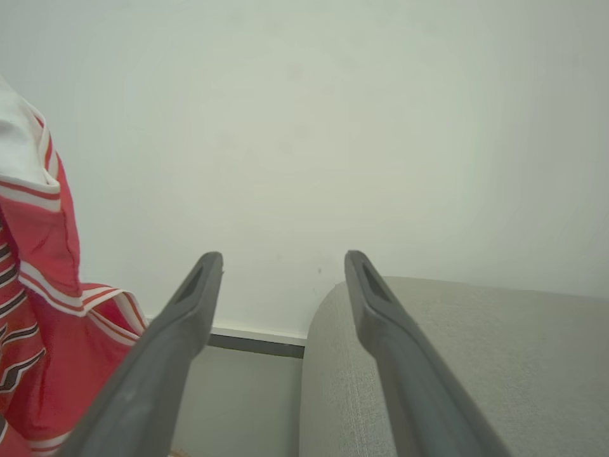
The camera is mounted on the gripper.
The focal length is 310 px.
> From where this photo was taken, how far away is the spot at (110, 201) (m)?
0.667 metres or so.
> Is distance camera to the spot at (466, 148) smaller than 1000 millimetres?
yes
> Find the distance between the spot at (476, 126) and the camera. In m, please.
Roughly 0.582 metres from the viewpoint.
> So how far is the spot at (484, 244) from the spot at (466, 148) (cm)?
Looks like 20.3 centimetres.
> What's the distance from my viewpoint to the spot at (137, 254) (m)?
Maybe 0.702 metres.
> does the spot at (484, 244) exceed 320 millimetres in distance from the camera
yes
